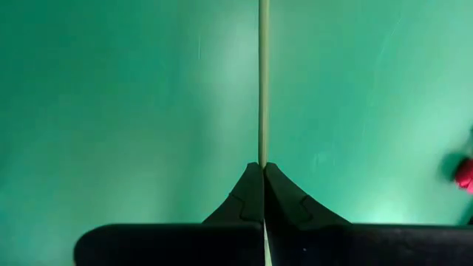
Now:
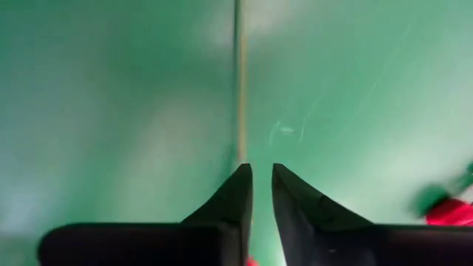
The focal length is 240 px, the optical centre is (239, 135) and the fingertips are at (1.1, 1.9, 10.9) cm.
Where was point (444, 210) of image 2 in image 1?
[468, 168]
